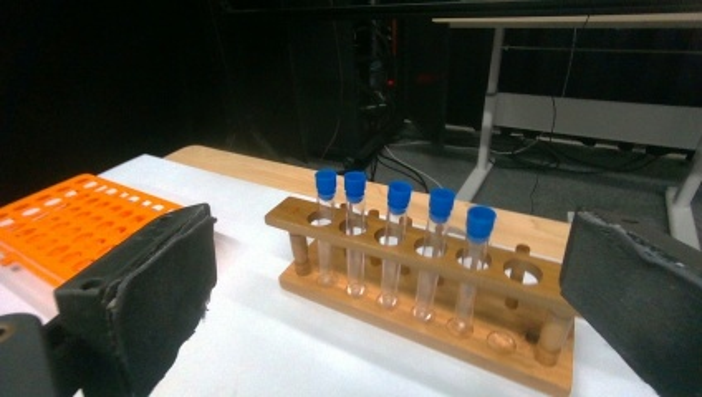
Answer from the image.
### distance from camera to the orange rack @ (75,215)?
0.392 m

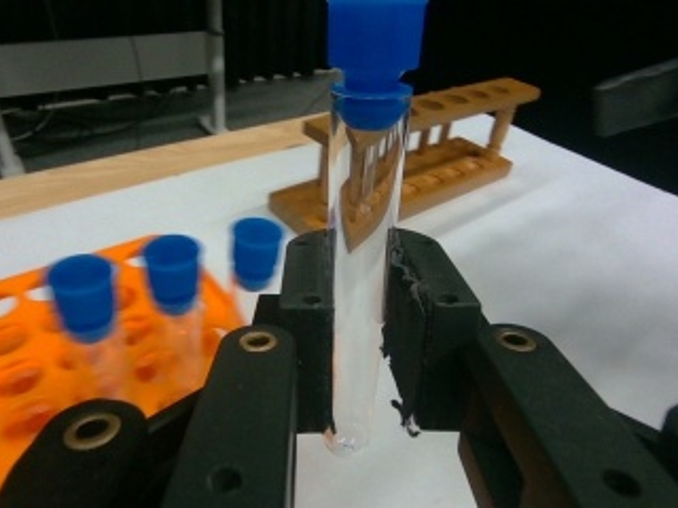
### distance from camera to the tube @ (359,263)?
0.082 m

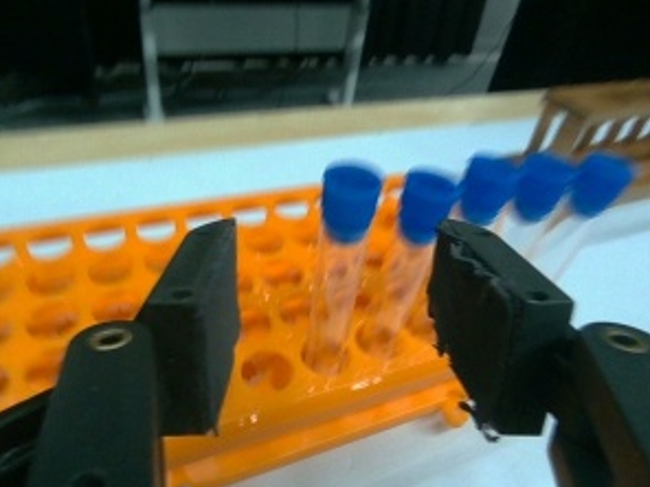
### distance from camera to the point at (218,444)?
0.153 m

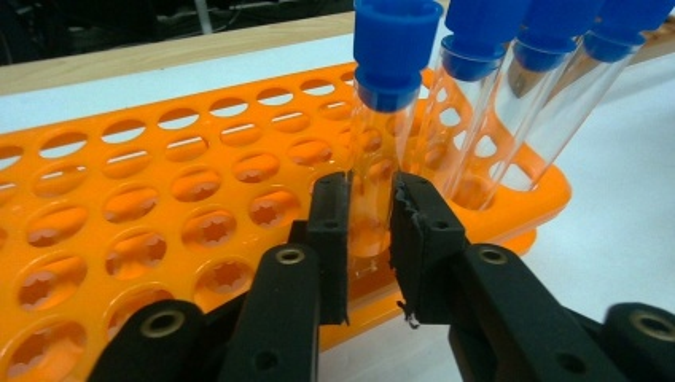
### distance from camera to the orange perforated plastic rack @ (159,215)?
0.117 m

